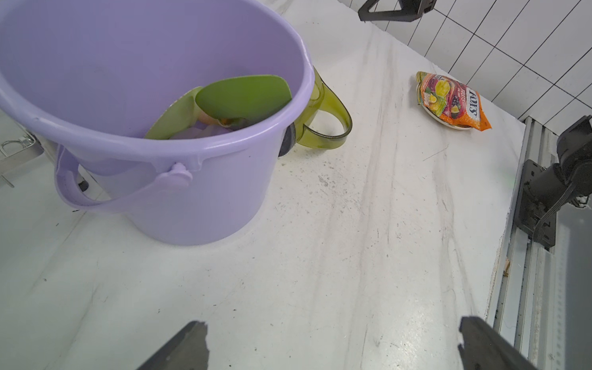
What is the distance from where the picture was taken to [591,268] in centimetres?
40.0

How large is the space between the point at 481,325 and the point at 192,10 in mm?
322

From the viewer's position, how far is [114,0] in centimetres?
22.8

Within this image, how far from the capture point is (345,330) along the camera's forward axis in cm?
28.5

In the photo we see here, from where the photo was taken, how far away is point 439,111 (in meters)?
0.504

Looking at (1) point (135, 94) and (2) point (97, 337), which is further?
(1) point (135, 94)

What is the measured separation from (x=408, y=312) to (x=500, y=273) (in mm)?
175

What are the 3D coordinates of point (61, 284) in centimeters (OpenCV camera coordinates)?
(-21.0, 8.4, 26.7)

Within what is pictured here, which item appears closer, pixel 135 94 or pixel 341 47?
pixel 135 94

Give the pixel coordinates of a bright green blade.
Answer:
[243, 98]

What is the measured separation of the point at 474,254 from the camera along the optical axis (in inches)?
14.55

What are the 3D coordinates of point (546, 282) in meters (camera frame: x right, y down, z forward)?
(0.377, 0.137, 0.367)

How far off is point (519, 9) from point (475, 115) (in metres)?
0.268

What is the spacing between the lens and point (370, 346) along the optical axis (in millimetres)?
281

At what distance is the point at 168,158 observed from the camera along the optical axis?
0.530 feet

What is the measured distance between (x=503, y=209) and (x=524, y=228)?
3.9 centimetres

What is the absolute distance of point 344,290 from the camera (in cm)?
30.8

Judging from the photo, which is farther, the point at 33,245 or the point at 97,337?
the point at 33,245
